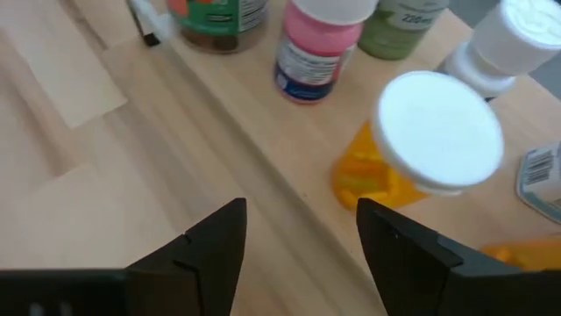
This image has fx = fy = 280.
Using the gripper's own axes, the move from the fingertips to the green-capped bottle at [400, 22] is 6.0 cm right, 7.3 cm up and 8.7 cm forward.
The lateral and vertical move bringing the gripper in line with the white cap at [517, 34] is 9.3 cm right and 6.4 cm up.
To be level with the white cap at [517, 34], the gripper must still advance 3.8 cm.
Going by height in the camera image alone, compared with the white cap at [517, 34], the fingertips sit lower.
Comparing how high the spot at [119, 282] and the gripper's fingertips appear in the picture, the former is lower.
